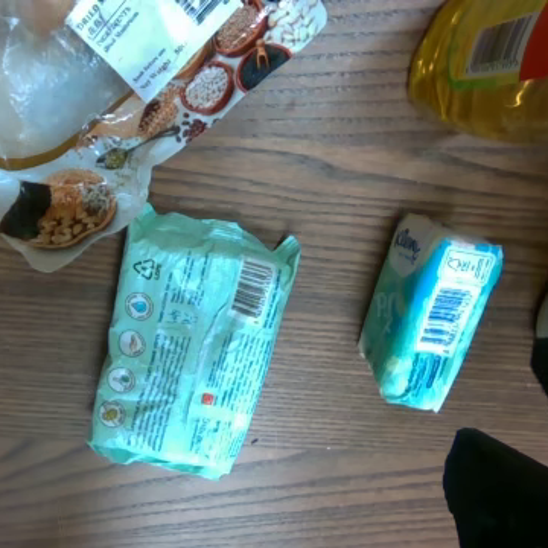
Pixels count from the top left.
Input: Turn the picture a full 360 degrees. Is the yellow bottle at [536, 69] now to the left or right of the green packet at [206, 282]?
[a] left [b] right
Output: [b]
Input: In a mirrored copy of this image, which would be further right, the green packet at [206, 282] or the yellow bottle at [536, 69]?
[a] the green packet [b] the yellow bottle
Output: [a]
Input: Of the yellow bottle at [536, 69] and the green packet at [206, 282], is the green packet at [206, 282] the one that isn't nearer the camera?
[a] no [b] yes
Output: [b]
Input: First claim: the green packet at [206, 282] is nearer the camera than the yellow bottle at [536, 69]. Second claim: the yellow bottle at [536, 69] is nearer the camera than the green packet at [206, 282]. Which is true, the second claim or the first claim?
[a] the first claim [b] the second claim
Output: [b]
